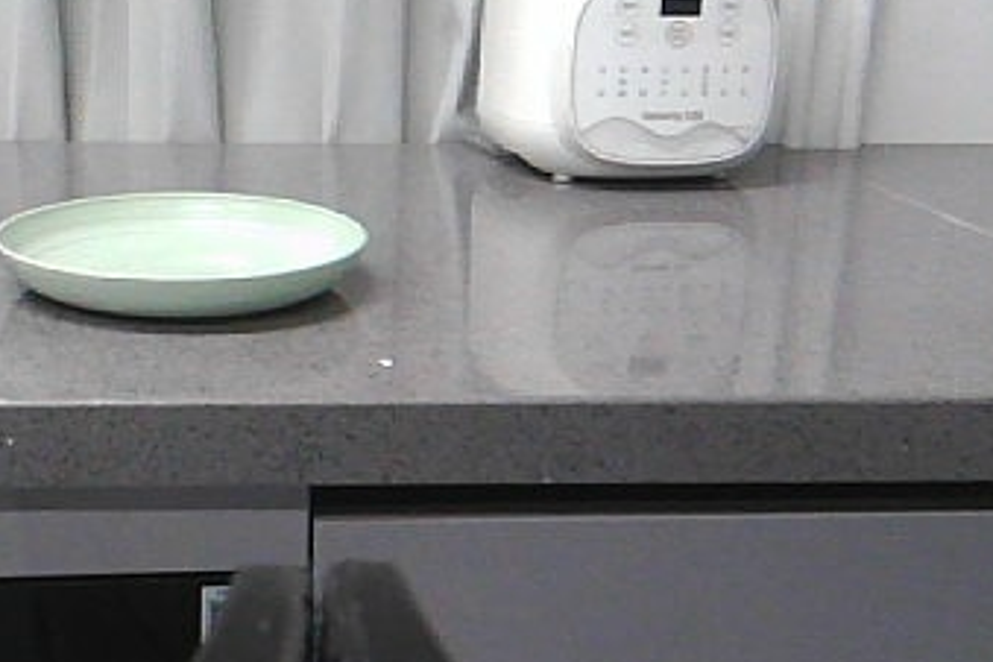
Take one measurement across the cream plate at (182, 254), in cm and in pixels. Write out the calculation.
Real size ~ 18.4 cm
Edges: (7, 254), (355, 254)
Size in the image = 355 - 7 = 348 px
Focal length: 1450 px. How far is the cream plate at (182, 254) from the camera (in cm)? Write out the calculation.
Depth = focal length * real size / size in the image = 1450 * 18.4 / 348 = 76.7 cm
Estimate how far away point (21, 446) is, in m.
0.601
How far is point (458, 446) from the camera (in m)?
0.621
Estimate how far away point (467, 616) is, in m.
0.640
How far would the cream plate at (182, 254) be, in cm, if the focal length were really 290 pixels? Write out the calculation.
Depth = focal length * real size / size in the image = 290 * 18.4 / 348 = 15.3 cm
